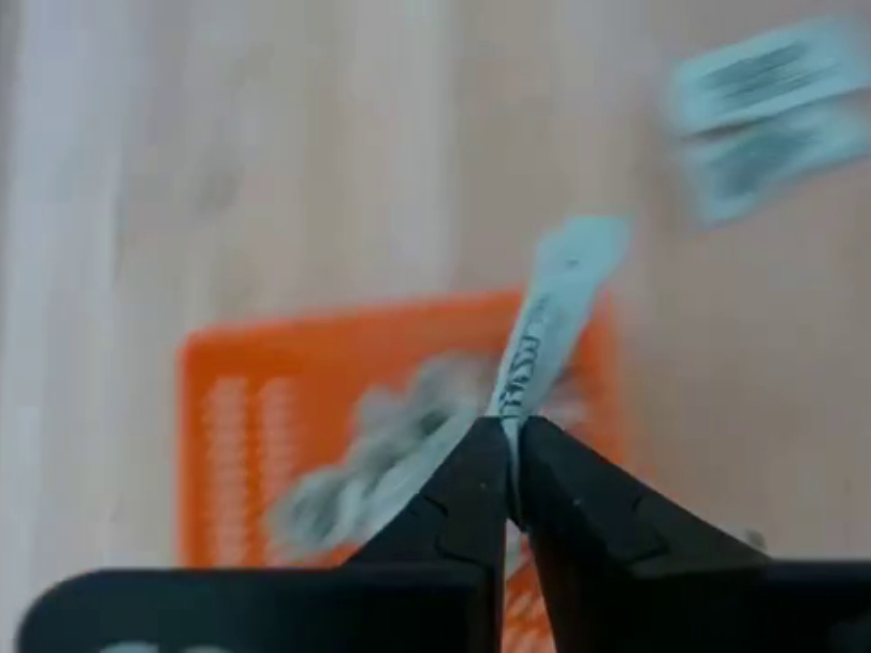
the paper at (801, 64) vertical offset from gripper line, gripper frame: Up: 0.07 m
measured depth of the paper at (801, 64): 0.20 m
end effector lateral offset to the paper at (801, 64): Right: 0.11 m
